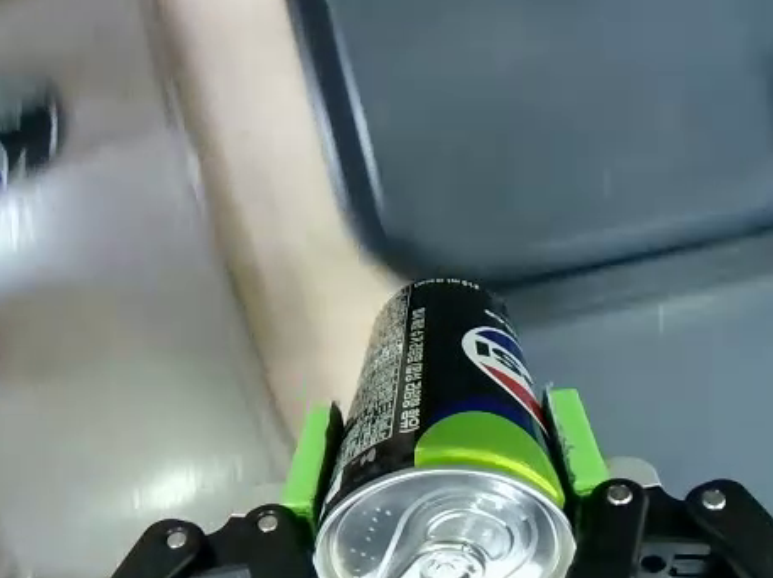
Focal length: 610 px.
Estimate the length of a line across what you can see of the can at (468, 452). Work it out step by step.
Physical size ≈ 4.1 cm
Edges: (335, 465), (548, 445)
Size in pixels = √((548 - 335)² + (465 - 445)²) = 214 px
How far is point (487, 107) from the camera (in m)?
0.238
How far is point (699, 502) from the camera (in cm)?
9.4
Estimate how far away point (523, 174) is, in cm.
24.7
